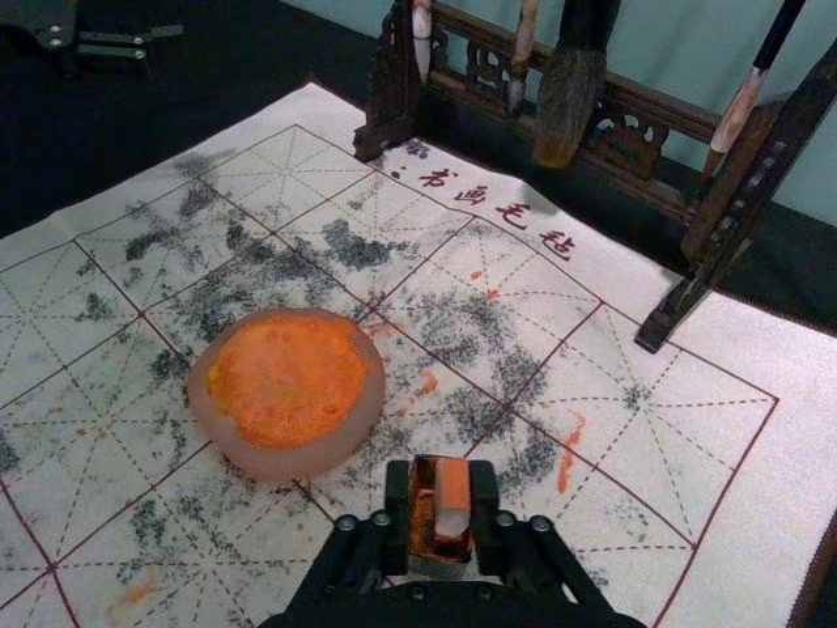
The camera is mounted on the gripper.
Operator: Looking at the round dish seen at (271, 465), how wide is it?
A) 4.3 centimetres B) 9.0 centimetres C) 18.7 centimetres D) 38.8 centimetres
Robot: B) 9.0 centimetres
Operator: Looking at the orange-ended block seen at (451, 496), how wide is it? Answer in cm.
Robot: 1.0 centimetres
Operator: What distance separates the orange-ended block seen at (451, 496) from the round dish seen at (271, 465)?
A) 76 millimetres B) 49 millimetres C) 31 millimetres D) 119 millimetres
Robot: D) 119 millimetres
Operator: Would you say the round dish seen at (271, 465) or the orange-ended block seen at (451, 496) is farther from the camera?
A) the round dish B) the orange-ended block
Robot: A) the round dish
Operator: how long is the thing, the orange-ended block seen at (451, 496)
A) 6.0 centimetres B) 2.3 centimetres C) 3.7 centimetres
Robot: B) 2.3 centimetres
